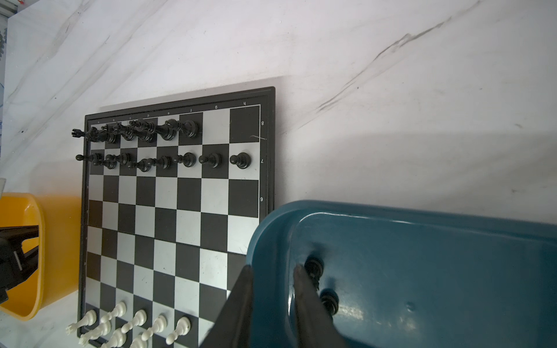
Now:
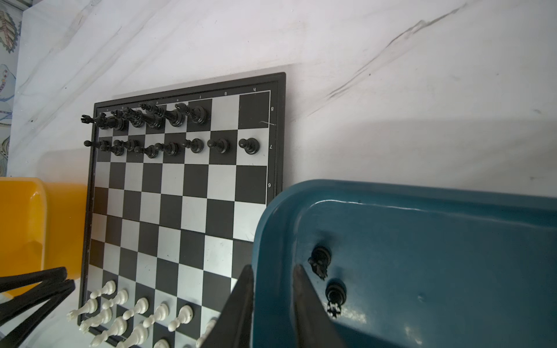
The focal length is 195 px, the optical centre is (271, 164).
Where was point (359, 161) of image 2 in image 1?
[349, 174]
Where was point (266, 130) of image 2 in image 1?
[257, 144]
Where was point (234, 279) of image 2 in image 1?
[229, 291]
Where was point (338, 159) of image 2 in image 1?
[329, 172]
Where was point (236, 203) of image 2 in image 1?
[229, 216]
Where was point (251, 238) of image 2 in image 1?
[245, 251]
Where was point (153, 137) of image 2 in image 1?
[145, 151]
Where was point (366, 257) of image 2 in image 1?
[357, 267]
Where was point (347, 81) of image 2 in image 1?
[336, 94]
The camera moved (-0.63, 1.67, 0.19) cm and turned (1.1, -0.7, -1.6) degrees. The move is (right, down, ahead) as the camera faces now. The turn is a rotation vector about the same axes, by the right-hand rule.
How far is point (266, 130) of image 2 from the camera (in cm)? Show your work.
Same point in image 1: (257, 144)
Lens distortion: small
Corrected for the turn = (257, 144) rotated by (-1.1, 0.7, 1.6) degrees = (260, 147)
Disparity in y = 147 - 130 = 17 px
Pixels from centre = 147 - 164 = -17 px
Depth = (focal length * move down - pixels from centre * move ahead) / disparity = (195 * 1.67 - (-17) * 0.19) / 17 = (325.65 - (-3.23)) / 17 = 328.88 / 17 = 19.3 cm
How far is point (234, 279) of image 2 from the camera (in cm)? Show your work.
Same point in image 1: (229, 291)
Lens distortion: small, but non-square pixels can throw off triangulation
Estimated depth ~ 19.9 cm
